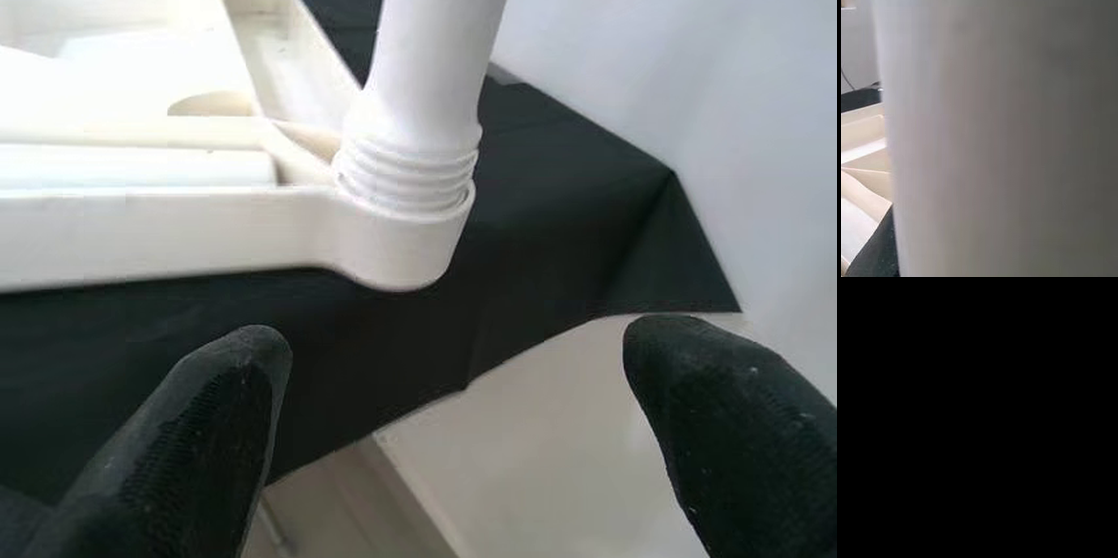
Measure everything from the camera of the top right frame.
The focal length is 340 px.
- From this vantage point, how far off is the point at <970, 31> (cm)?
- roughly 4.8 centimetres
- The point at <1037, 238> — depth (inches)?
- roughly 2.2 inches
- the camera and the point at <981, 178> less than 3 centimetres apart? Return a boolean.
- false
